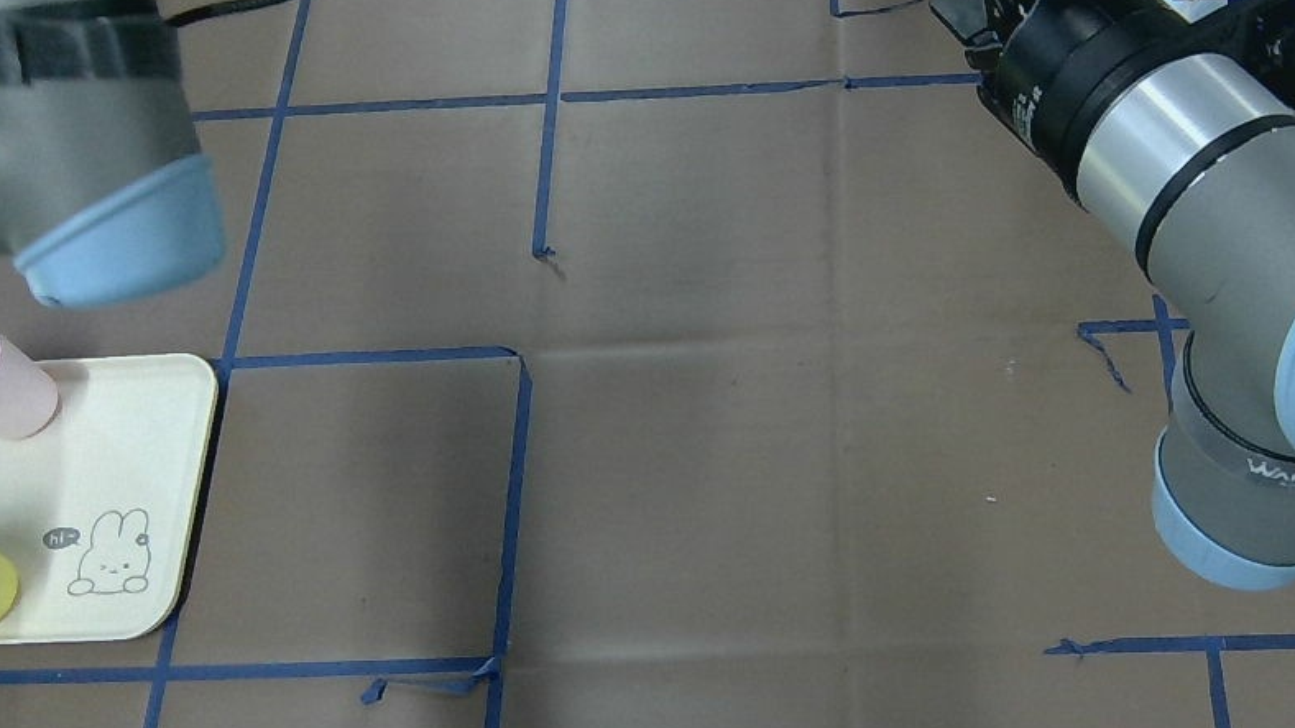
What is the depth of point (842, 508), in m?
0.829
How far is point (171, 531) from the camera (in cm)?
84.7
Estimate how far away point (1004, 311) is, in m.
0.884
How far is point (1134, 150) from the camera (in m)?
0.401
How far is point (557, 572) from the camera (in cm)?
82.3
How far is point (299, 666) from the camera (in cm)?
80.2
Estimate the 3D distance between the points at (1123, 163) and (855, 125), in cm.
57.7
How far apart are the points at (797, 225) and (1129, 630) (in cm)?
39.7
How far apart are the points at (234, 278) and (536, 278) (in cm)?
25.4
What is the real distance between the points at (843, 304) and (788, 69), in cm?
23.3
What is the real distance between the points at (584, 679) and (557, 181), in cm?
40.8
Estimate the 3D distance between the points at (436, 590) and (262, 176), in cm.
41.0
